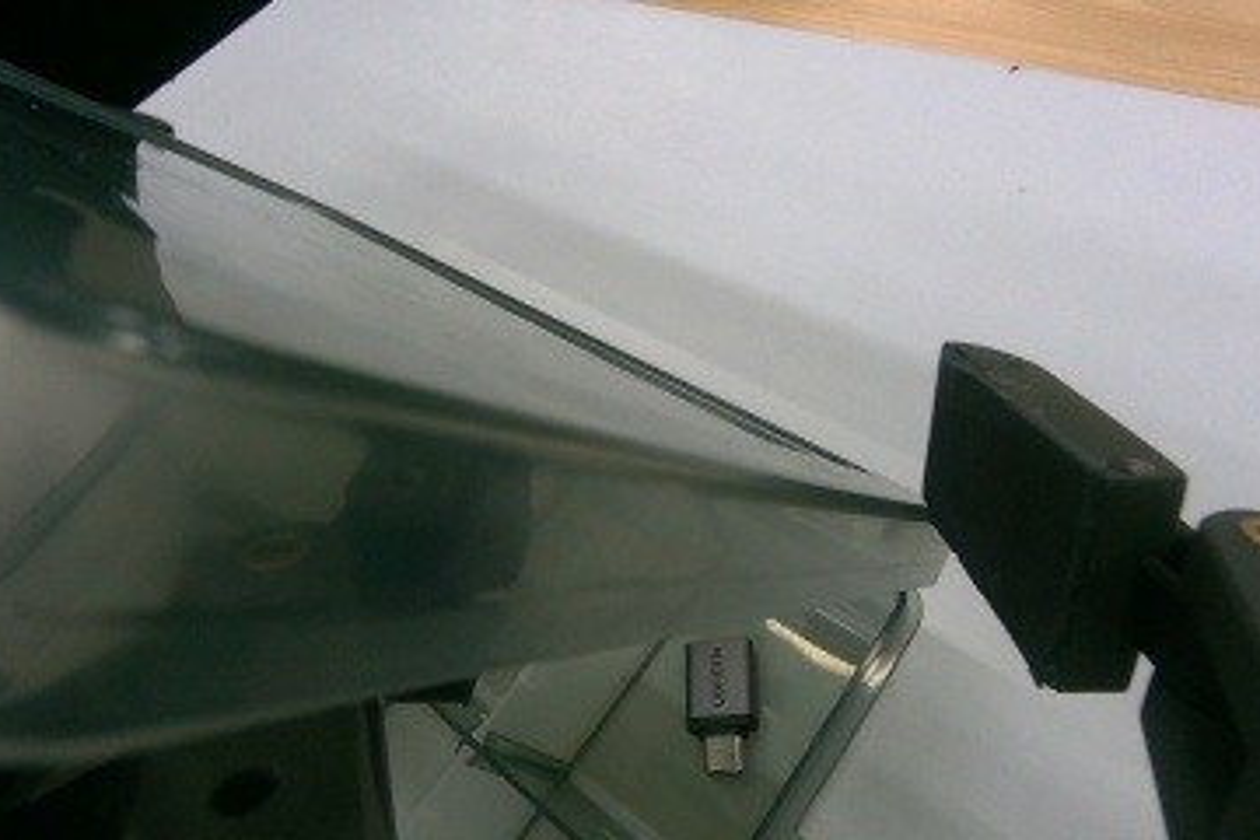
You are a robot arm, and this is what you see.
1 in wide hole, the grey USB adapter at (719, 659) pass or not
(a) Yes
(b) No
(a) Yes
